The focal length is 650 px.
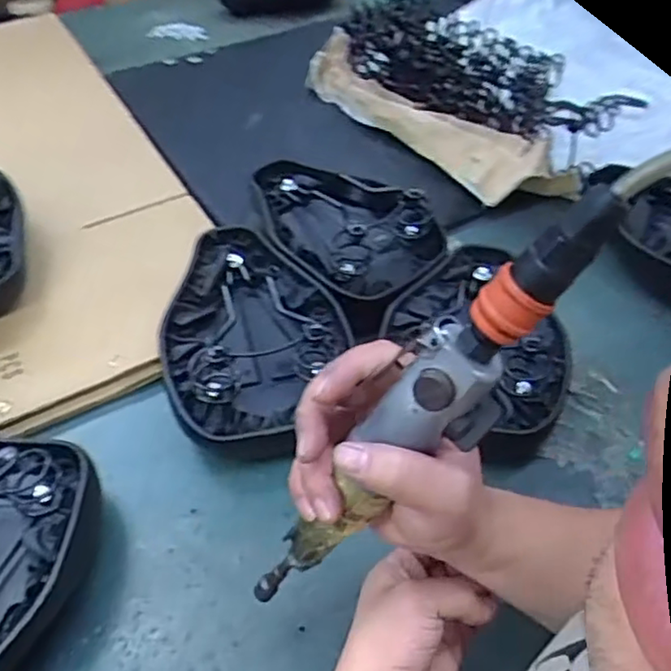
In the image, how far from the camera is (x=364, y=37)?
104.5 cm

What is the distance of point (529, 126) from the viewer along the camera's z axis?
0.947 meters

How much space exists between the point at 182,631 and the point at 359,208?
0.513 metres

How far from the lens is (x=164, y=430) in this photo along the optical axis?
674mm

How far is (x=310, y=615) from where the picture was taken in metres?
0.536

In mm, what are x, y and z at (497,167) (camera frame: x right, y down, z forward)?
(214, -221, 861)

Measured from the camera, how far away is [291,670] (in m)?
0.516

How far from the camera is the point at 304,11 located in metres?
1.372

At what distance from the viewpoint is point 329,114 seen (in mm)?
1099

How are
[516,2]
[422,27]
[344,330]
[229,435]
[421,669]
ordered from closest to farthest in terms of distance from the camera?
[421,669] → [229,435] → [344,330] → [422,27] → [516,2]

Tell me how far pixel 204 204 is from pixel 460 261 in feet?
1.303

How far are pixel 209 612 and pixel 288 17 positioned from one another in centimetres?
121.4

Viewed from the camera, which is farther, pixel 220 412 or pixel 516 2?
pixel 516 2

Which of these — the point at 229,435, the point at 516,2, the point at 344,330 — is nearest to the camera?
the point at 229,435

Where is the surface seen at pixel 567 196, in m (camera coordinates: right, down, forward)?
(0.319, -0.192, 0.896)

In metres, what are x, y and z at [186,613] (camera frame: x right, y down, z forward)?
(-0.126, 0.236, 0.552)

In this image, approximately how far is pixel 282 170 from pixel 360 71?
33.0 cm

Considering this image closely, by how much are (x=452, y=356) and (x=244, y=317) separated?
1.411ft

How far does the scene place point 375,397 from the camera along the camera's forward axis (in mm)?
359

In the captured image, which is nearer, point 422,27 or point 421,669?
point 421,669

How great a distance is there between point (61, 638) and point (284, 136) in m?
0.838

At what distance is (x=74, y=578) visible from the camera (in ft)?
1.855

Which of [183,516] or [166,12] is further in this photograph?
[166,12]
